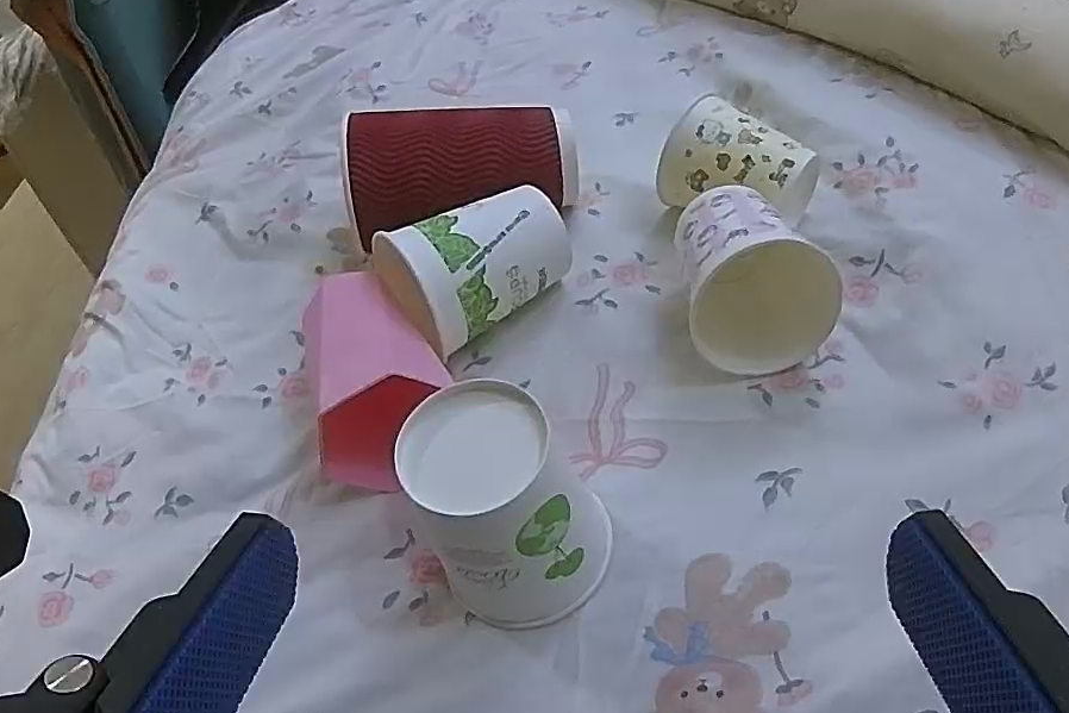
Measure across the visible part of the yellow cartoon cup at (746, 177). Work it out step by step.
Real size ≈ 8.1 cm
Endpoints: (666, 138), (805, 207)
Size in pixels = sqrt((805 - 666)^2 + (207 - 138)^2) = 155 px
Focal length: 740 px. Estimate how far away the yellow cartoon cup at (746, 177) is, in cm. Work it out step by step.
Distance = focal length * real size / size in pixels = 740 * 8.1 / 155 = 38.7 cm
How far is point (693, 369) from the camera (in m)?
0.336
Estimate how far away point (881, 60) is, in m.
0.464
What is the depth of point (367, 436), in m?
0.290
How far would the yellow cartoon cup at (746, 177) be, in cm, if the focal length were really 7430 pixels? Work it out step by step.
Distance = focal length * real size / size in pixels = 7430 * 8.1 / 155 = 388.3 cm
